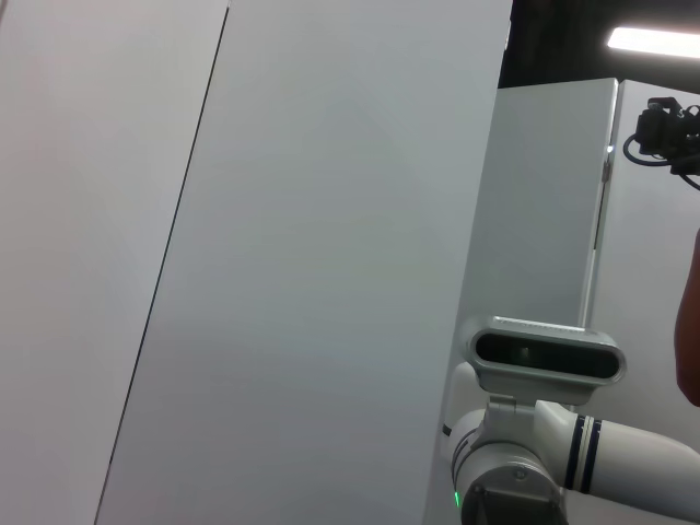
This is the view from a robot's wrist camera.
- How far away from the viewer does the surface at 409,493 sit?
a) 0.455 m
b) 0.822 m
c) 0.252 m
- b
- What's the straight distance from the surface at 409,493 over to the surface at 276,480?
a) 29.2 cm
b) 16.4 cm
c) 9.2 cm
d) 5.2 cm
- b
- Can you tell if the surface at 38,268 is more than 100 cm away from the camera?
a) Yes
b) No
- b
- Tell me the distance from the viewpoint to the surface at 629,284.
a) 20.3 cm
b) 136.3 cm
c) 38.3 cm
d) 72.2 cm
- b
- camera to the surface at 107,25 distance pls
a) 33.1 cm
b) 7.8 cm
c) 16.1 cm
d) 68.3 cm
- d
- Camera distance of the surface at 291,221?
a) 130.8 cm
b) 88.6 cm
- b
